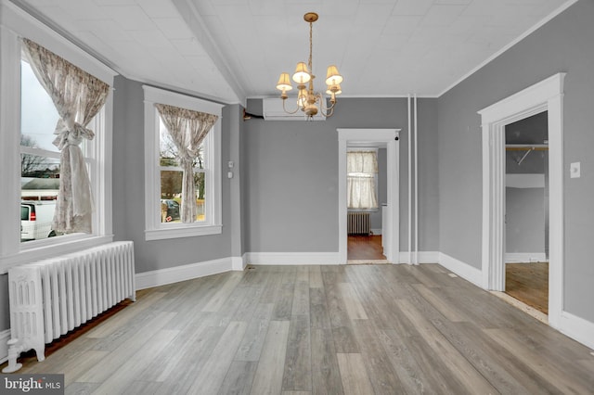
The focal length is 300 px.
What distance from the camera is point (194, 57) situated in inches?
129

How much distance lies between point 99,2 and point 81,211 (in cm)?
190

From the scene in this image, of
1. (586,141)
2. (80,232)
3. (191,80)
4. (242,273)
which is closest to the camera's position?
(586,141)

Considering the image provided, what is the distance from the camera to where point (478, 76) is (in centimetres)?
410

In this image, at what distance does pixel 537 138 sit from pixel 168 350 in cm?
619

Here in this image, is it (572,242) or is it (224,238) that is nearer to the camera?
(572,242)

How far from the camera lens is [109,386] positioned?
1961 mm

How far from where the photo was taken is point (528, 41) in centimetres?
319

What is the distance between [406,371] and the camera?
6.96 feet

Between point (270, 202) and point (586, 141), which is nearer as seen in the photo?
point (586, 141)

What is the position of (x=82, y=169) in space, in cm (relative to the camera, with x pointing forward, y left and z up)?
(302, 216, 29)

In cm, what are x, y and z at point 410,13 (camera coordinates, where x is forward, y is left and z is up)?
(286, -109, 176)

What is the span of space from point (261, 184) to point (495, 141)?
138 inches

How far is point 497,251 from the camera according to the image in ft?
12.7

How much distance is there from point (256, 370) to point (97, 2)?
121 inches

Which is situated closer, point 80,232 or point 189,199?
point 80,232

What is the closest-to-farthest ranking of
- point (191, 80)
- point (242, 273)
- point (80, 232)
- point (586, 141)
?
point (586, 141) → point (80, 232) → point (191, 80) → point (242, 273)

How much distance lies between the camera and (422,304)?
3408mm

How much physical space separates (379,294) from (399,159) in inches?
101

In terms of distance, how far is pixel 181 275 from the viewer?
14.2ft

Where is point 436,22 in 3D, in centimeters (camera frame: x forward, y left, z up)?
(302, -141, 176)

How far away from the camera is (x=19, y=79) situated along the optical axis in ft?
7.99

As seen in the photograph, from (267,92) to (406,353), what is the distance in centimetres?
427
